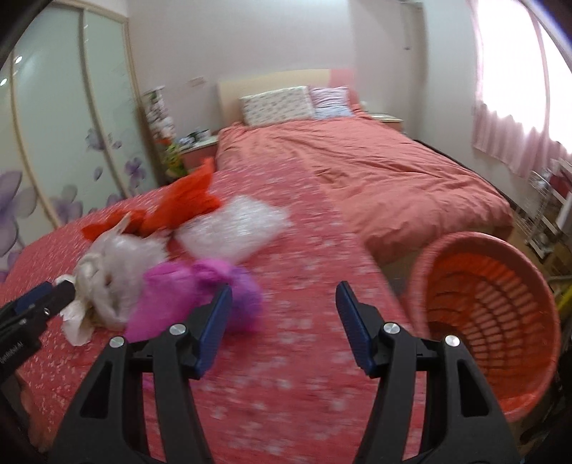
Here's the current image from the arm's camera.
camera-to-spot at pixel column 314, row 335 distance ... 18.0 cm
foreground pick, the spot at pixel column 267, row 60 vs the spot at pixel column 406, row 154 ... the spot at pixel column 406, row 154
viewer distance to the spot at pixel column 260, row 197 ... 36.7 cm
